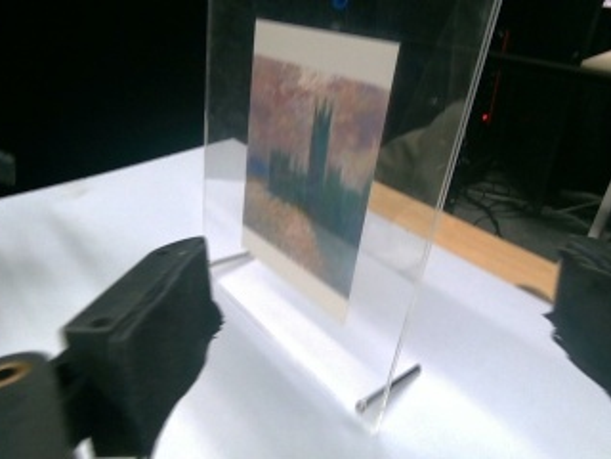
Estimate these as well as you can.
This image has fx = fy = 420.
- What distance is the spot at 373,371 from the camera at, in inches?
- It's roughly 11.0 inches from the lens.
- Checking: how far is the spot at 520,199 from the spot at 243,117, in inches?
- Around 72.3 inches.
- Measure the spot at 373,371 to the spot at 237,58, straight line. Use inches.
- Approximately 9.8 inches.
